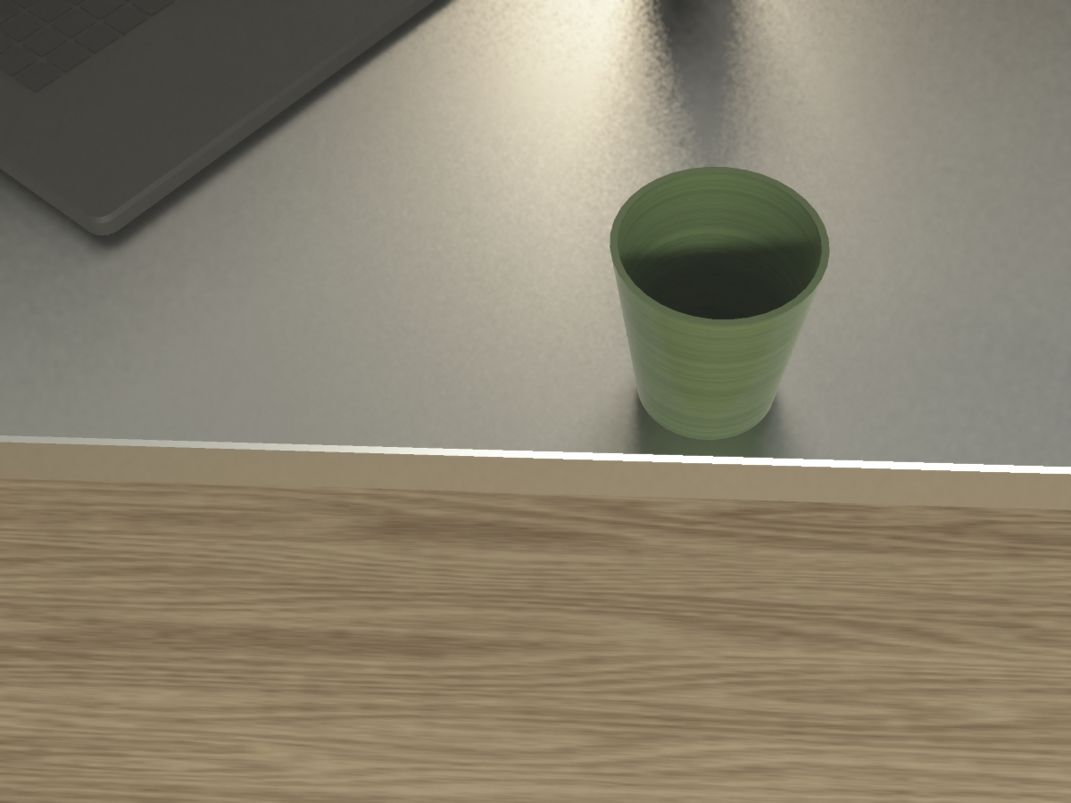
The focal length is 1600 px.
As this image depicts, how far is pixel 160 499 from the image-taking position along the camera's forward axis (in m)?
1.721

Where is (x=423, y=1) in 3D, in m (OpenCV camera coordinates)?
(-0.059, -0.211, 0.841)

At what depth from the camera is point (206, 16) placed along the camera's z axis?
82.9 centimetres

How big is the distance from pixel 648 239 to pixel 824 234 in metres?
0.074

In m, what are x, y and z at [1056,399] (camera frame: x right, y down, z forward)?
(0.220, -0.001, 0.676)

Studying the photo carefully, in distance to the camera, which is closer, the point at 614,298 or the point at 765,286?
the point at 765,286

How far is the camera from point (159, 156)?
2.508 feet

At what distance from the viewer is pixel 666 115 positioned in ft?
2.595

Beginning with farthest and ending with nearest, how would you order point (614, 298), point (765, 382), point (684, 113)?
point (684, 113) → point (614, 298) → point (765, 382)

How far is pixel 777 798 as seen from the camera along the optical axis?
149.3 centimetres

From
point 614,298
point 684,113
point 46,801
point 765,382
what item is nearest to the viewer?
point 765,382

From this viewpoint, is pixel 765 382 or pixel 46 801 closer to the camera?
pixel 765 382

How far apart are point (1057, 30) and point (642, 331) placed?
1.136 ft

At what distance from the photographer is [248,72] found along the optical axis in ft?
2.627

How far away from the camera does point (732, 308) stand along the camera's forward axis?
68.6 cm

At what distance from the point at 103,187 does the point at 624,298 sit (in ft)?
0.919

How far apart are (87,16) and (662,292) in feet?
1.185

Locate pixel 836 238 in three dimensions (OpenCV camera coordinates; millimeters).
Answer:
(139, -75, 736)

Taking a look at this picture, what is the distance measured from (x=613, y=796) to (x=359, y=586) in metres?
0.346

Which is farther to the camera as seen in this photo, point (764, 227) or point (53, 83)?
point (53, 83)

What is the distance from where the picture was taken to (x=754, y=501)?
1.699 meters

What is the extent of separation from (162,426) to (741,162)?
30.1 cm

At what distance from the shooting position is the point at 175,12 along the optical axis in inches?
32.75
